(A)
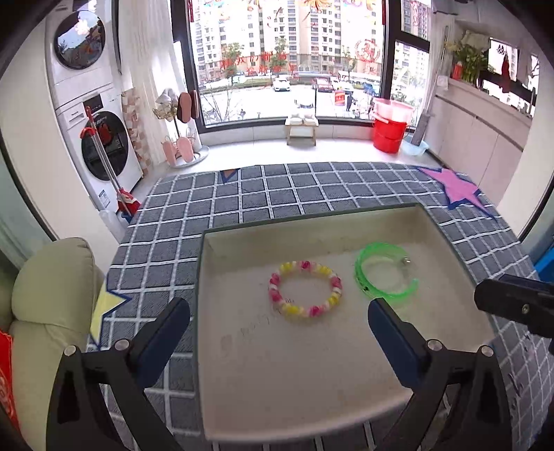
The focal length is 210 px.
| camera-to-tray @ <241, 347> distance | 6.6 inches |
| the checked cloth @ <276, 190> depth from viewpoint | 13.2 inches |
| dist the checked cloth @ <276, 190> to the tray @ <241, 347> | 9.3 inches |
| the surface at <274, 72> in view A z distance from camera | 59.5 inches |
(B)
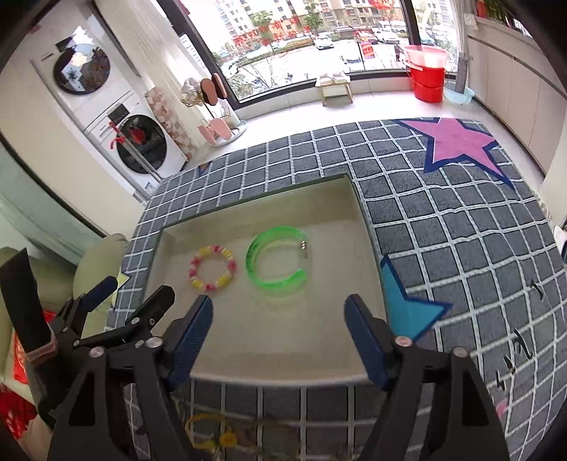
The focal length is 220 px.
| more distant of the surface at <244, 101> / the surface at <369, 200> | The surface at <244, 101> |
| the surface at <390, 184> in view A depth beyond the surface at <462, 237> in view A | 3.9 inches |
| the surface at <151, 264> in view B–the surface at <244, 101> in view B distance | 75.6 inches |
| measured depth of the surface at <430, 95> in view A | 53.3 inches |
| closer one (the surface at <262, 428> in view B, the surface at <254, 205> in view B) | The surface at <262, 428> in view B |
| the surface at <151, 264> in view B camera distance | 11.2 inches |
